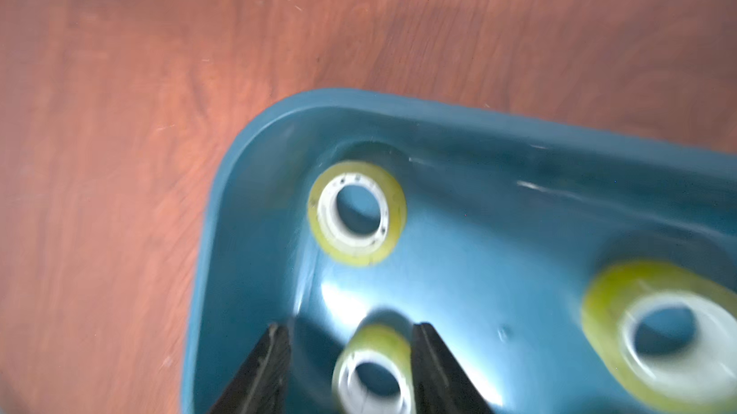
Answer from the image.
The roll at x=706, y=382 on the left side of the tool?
no

